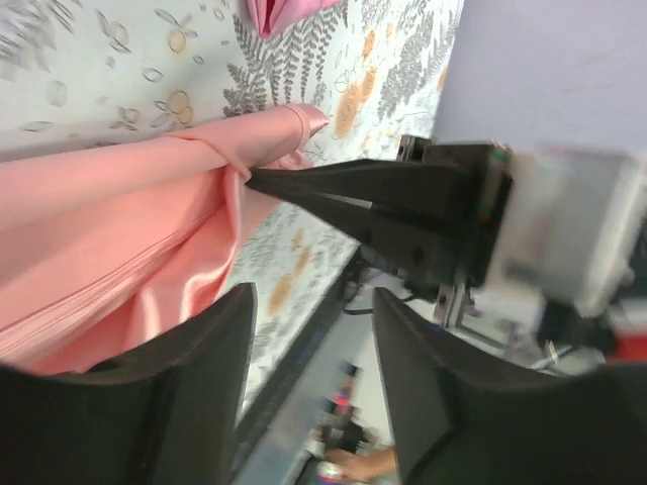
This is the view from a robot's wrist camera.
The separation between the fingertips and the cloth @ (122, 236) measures 8 centimeters.
